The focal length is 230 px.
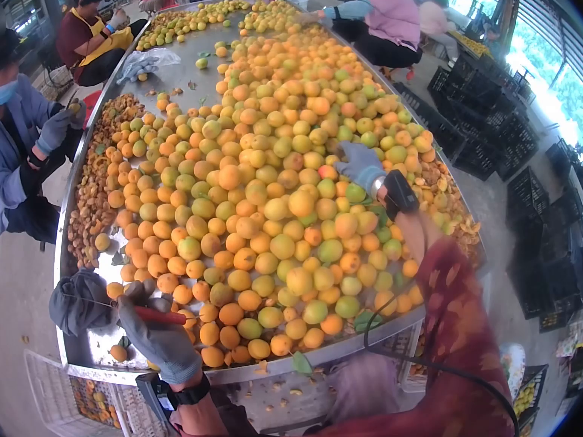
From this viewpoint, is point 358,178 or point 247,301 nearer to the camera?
point 247,301

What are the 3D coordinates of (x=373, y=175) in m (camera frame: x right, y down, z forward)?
(0.154, -0.080, 0.412)

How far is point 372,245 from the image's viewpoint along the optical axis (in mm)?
436

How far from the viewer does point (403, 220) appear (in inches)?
13.92

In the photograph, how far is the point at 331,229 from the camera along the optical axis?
17.35 inches

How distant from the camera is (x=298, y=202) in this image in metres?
0.42

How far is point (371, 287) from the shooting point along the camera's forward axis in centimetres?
42.5

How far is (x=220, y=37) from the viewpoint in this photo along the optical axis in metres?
0.82

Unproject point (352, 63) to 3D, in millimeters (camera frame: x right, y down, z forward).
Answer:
(243, -586, 719)

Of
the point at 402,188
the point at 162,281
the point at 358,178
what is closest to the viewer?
the point at 402,188

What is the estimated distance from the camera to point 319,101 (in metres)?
0.51

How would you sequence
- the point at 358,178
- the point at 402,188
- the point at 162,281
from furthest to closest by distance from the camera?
the point at 358,178 > the point at 162,281 > the point at 402,188

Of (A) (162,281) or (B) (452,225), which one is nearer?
(A) (162,281)

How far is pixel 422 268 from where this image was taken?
0.31 metres

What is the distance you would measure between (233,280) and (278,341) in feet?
0.43

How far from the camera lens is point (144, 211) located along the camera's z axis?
0.41m

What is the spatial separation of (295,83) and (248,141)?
214 millimetres

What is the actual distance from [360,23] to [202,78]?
111.0 cm

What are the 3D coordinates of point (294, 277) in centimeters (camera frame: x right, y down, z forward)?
(0.6, 9.4, 36.2)

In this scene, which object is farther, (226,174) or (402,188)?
(226,174)

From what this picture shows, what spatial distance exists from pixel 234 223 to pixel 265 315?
0.18 meters

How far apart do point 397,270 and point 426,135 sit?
375mm

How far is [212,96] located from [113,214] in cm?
46.4
